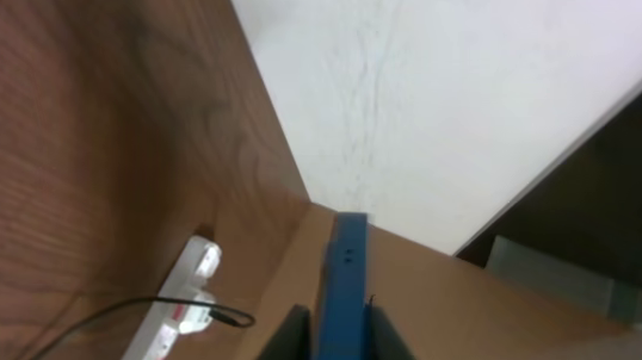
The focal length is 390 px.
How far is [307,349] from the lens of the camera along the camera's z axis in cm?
7.6

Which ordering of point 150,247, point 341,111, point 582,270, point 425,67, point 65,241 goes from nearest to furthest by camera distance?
point 65,241, point 425,67, point 150,247, point 341,111, point 582,270

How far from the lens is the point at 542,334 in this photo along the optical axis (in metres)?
0.760

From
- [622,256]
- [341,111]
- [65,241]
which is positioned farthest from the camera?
[622,256]

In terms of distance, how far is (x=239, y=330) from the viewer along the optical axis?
802 mm

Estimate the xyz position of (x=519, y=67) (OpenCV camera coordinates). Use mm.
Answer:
(158, -89, 300)

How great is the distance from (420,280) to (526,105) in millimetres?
582

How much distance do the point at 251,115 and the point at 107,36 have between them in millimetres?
244

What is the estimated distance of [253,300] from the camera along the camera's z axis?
828 millimetres

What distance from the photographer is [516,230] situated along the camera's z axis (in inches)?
33.52

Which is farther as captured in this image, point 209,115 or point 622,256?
point 622,256

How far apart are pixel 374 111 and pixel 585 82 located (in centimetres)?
22.2

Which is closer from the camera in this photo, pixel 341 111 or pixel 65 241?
pixel 65 241

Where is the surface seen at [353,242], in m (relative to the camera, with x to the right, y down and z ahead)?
(0.009, 0.017, 0.103)

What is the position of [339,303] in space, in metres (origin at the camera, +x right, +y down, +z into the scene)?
(0.004, 0.027, 0.084)

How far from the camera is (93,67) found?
279 millimetres

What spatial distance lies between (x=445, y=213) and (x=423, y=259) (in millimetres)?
239

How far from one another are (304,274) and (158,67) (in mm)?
639

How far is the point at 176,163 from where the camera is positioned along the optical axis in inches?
16.00

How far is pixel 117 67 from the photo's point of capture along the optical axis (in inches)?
11.72

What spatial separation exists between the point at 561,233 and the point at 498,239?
0.433ft

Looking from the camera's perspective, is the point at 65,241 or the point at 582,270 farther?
the point at 582,270

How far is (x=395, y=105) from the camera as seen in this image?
42.5 centimetres
